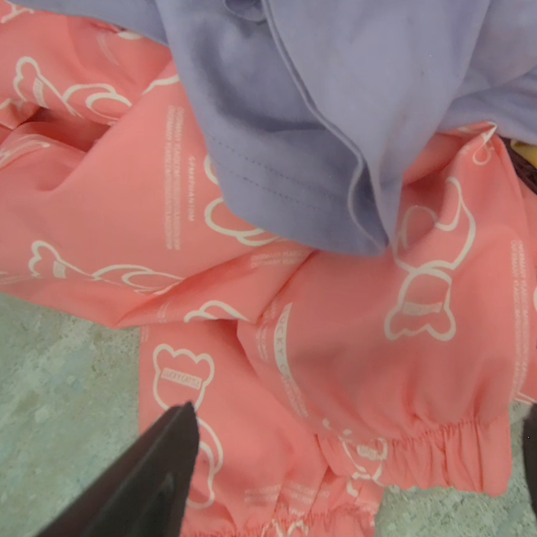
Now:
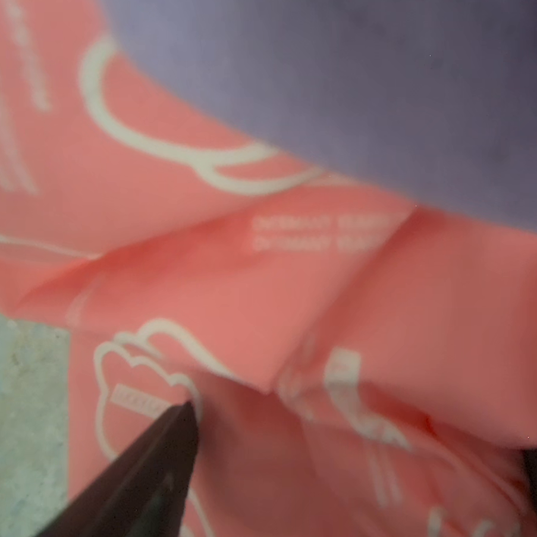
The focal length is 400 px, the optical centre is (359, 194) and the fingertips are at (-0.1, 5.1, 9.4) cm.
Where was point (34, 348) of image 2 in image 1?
[106, 360]
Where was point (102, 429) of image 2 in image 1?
[157, 392]
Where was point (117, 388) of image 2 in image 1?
[165, 370]
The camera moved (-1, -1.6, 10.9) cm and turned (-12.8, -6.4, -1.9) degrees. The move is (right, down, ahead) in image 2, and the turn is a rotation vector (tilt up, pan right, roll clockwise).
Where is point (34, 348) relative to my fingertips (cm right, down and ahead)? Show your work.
Same point in image 1: (106, 360)
Lens distortion: small
With the camera's turn undone = (106, 360) rotated by (12.8, 6.4, 1.9) degrees = (174, 250)
Disparity in x = 174 - 34 = 140 px
Pixels from centre = 174 - 359 = -185 px
Depth = (focal length * move right - pixels from centre * move ahead) / disparity = (400 * (-1) - (-185) * 10.9) / 140 = (-400 - (-2016.5)) / 140 = 1616.5 / 140 = 11.5 cm
Right of the camera ~ -9.3 cm
Down from the camera ~ 4.2 cm
From the fingertips = (right, down, depth) - fingertips = (-9.3, 4.2, 11.5) - (-0.1, 5.1, 9.4) = (-9.2, -0.9, 2.1) cm
Would closing now pinch that exact spot? no
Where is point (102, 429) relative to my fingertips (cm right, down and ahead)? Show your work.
Same point in image 1: (157, 392)
Lens distortion: small
With the camera's turn undone = (157, 392) rotated by (12.8, 6.4, 1.9) degrees = (219, 279)
Disparity in y = 279 - 429 = -150 px
Pixels from centre = 279 - 194 = 85 px
Depth = (focal length * move down - pixels from centre * move ahead) / disparity = (400 * (-1.6) - 85 * 10.9) / (-150) = (-640 - 926.5) / (-150) = -1566.5 / (-150) = 10.4 cm
Right of the camera ~ -6.7 cm
Down from the camera ~ 5.6 cm
From the fingertips = (right, down, depth) - fingertips = (-6.7, 5.6, 10.4) - (-0.1, 5.1, 9.4) = (-6.6, 0.5, 1.0) cm
Would closing now pinch that exact spot? no
